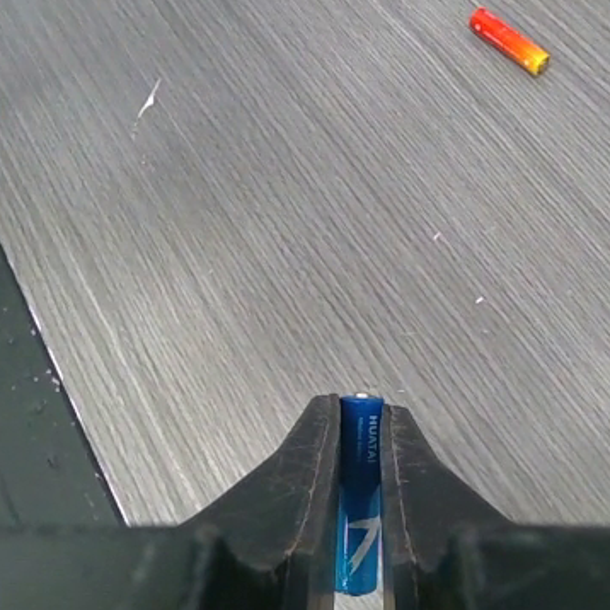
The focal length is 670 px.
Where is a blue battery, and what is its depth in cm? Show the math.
Location: (360, 409)
Opposite edges: (356, 595), (363, 394)
Apparent size = √((363 − 356)² + (595 − 394)²) = 201 px
Real size ≈ 4.4 cm
Depth = focal length × real size / apparent size = 670 × 4.4 / 201 = 14.7 cm
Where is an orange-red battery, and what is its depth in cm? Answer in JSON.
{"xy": [484, 23], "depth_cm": 30.6}
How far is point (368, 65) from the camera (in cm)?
32.1
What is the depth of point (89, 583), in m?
0.033
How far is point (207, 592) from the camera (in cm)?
4.1
